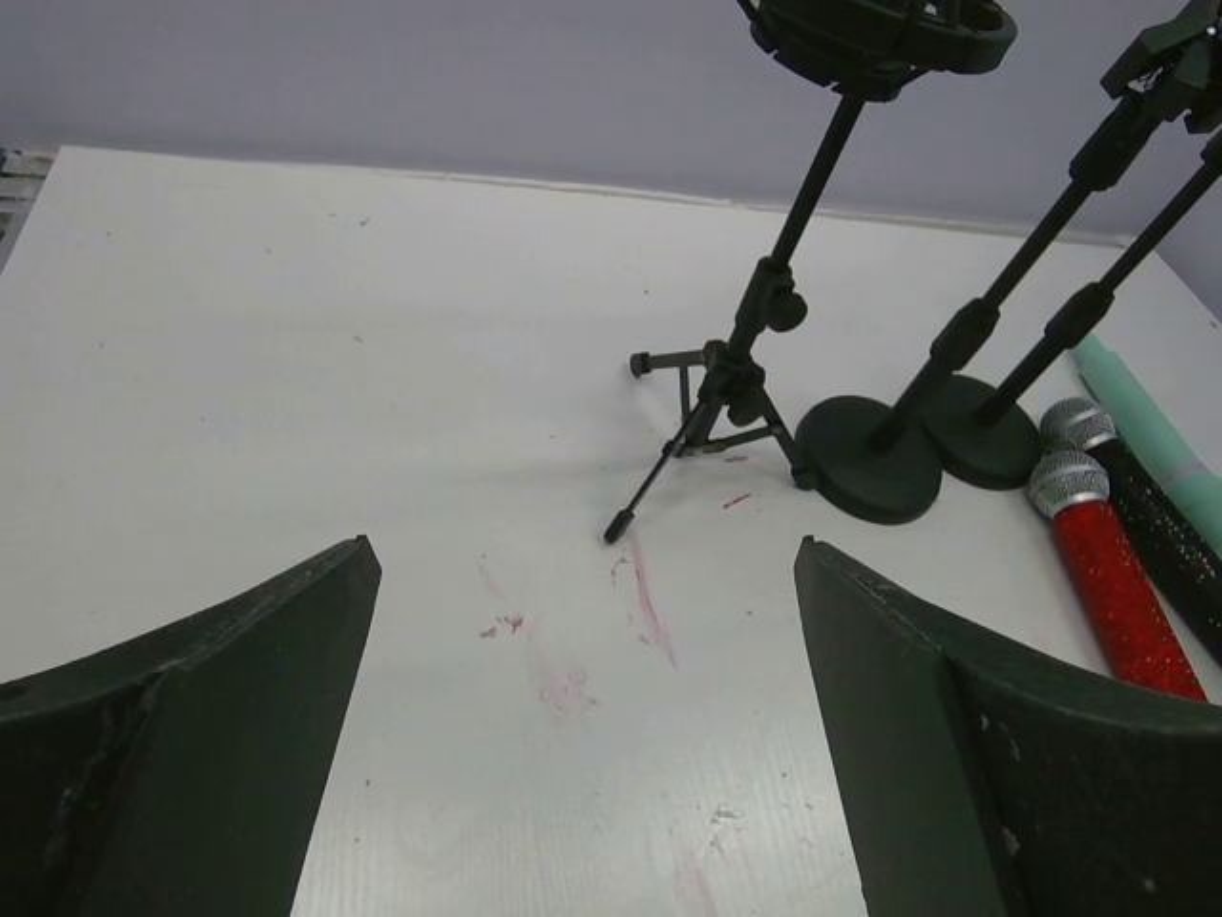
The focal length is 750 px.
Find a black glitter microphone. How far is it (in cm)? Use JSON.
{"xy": [1180, 564], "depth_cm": 51.5}
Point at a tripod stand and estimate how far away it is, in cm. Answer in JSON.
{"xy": [732, 386], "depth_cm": 43.4}
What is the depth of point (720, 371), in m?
0.432
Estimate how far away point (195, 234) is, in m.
0.545
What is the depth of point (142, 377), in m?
0.459
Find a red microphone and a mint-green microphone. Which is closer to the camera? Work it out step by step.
Red microphone: at (1135, 635), depth ≈ 46.5 cm
Mint-green microphone: at (1152, 428), depth ≈ 60.3 cm
Depths: 46.5 < 60.3
Answer: red microphone
